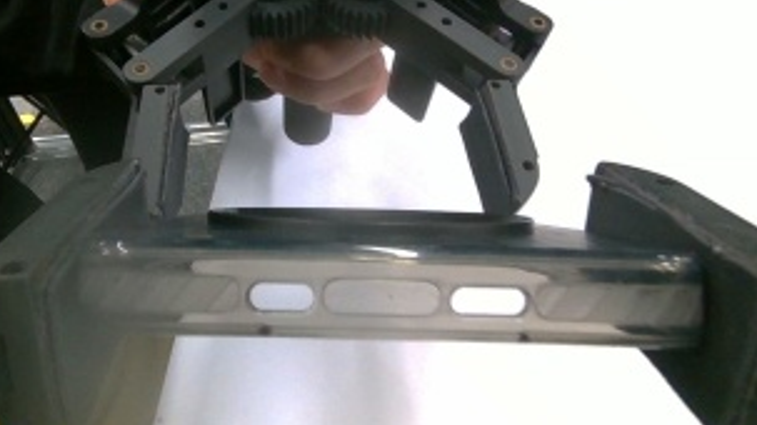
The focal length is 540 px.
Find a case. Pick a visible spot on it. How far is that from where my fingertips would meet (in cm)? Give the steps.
Where the fingertips would meet: at (359, 185), depth ≈ 11.2 cm
Case: at (351, 296), depth ≈ 7.5 cm
Forward = object depth - fingertip depth = 7.5 - 11.2 = -3.7 cm
Right of the fingertips ≈ -0.4 cm
Down from the fingertips ≈ 1.3 cm
Total distance = √(forward² + right² + down²) = √((-3.7)² + (-0.4)² + 1.3²) = 3.9 cm
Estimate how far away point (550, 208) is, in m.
0.299
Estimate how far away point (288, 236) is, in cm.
8.0
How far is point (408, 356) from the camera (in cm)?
24.4
